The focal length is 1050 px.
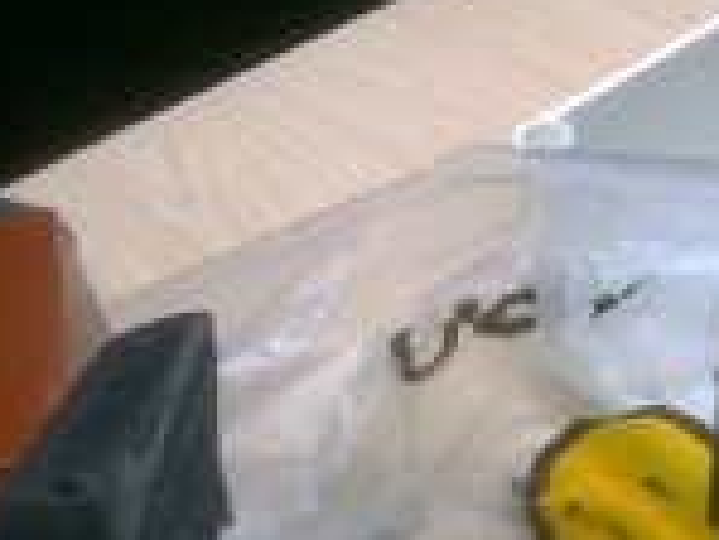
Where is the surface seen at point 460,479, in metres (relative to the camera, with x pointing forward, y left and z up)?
(0.308, -0.030, -0.062)

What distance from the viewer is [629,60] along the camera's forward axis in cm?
50.5

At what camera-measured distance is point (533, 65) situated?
0.52 m

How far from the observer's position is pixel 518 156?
230 millimetres

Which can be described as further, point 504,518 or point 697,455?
point 504,518

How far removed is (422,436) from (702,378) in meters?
0.07

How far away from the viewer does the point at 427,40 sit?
551 mm

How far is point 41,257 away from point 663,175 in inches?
4.47

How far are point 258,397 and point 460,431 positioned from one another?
0.202 feet

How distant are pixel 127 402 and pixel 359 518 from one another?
191 millimetres

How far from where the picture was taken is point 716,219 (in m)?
0.18

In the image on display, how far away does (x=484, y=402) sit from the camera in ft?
0.95

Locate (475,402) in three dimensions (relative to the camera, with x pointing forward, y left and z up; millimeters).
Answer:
(288, -32, -37)

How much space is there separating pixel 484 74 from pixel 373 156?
7.8cm

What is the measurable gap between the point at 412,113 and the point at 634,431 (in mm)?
252

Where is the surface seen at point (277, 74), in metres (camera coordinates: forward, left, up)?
(0.552, 0.042, 0.101)

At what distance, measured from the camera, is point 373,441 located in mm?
262

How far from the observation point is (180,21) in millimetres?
1330

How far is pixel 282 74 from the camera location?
55.1cm
